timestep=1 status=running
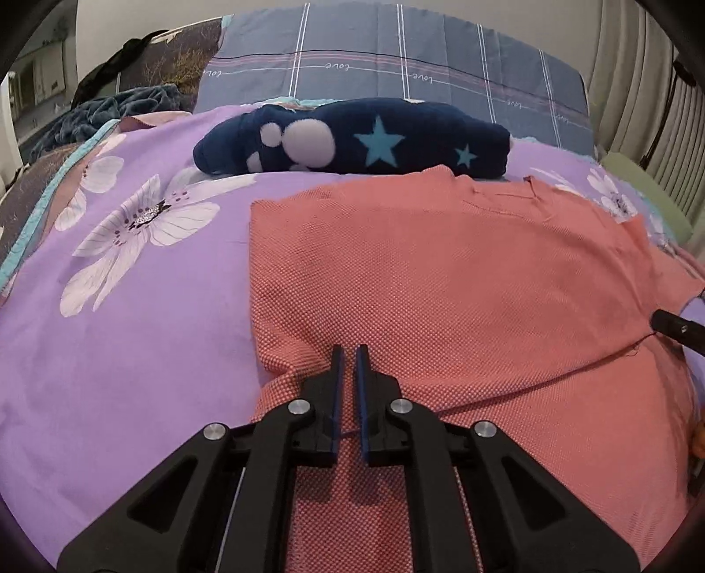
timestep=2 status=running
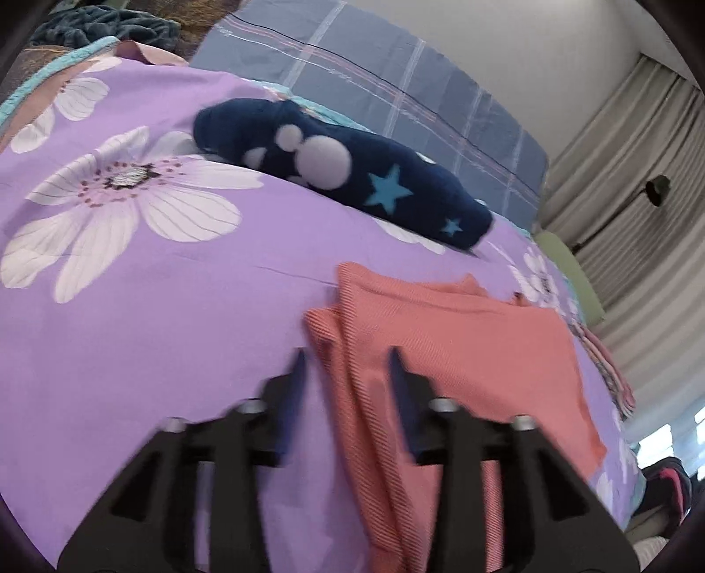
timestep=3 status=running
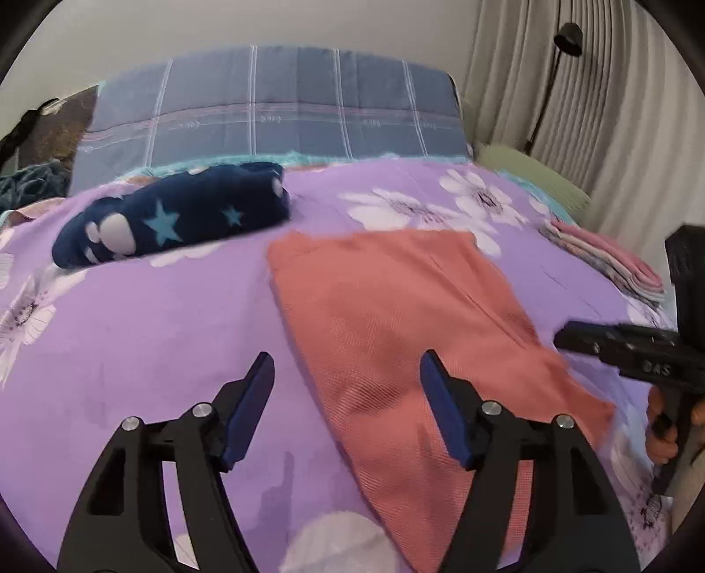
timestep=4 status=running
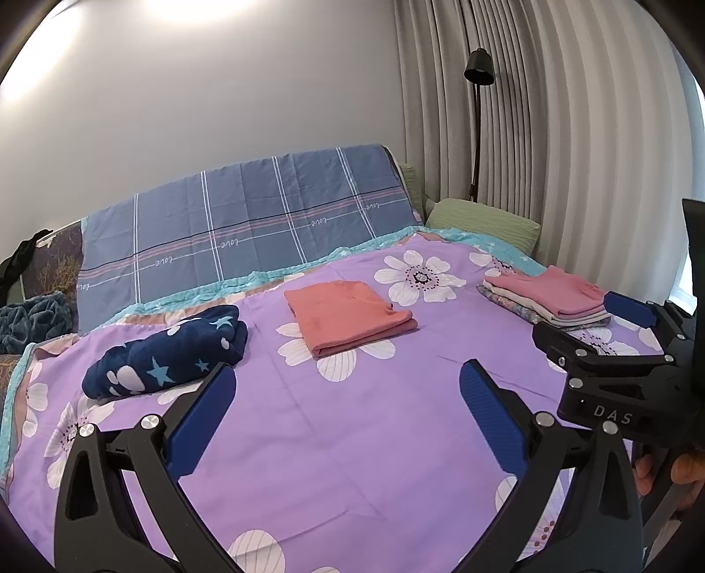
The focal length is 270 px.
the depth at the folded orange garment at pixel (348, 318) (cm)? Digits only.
49.3
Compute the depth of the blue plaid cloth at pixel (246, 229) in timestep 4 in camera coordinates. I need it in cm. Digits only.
93.1
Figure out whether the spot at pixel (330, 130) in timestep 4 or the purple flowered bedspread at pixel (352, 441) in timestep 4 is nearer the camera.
purple flowered bedspread at pixel (352, 441) in timestep 4
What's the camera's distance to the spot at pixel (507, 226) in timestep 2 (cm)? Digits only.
66.4
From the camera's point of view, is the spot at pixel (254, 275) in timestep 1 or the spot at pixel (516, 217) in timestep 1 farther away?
spot at pixel (516, 217) in timestep 1
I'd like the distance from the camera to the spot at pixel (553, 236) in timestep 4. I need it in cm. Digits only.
91.1
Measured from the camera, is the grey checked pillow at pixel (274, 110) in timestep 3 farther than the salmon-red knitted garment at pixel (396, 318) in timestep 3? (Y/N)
Y
